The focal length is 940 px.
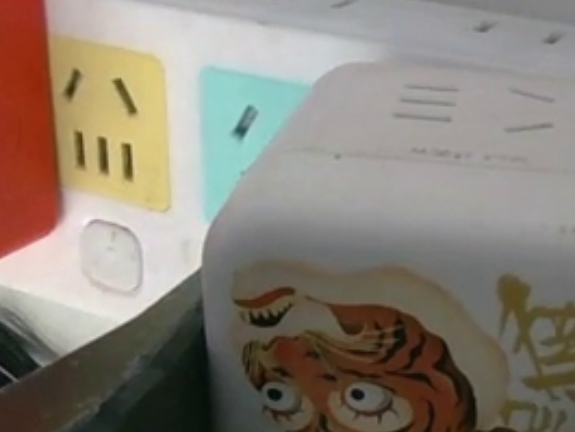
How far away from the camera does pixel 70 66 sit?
0.664ft

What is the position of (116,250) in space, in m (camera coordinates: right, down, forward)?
(-0.036, 0.007, 0.219)

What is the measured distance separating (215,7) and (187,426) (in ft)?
0.314

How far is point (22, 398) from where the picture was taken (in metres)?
0.094

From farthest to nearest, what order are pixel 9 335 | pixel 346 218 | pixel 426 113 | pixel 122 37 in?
1. pixel 9 335
2. pixel 122 37
3. pixel 426 113
4. pixel 346 218

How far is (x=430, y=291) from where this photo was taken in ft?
0.324

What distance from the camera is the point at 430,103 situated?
0.415ft

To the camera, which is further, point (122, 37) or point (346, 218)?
point (122, 37)

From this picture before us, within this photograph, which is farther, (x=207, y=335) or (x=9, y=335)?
(x=9, y=335)

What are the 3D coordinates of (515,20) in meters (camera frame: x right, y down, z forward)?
(0.043, -0.037, 0.171)

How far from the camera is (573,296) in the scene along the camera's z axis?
0.095 metres

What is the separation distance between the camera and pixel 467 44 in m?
0.161

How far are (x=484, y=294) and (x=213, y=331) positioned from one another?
0.031 m

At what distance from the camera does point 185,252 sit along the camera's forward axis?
8.18 inches

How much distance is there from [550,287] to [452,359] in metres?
0.014

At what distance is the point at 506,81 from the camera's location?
5.32 inches

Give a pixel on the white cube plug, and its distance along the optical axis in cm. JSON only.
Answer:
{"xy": [450, 255], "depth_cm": 9.6}

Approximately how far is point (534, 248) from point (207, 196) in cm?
11.1
